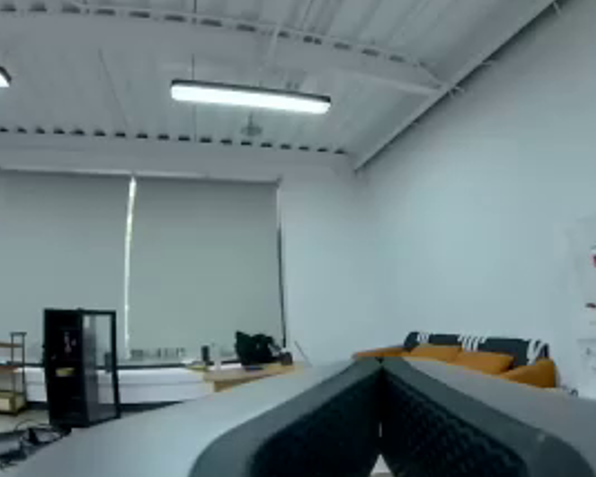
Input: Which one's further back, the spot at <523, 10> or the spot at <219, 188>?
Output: spot at <219, 188>
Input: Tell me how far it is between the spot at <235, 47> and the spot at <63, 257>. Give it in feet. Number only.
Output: 10.0
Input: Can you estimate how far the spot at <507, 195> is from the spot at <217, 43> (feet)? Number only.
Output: 7.5
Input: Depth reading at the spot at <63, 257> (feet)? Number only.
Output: 11.9
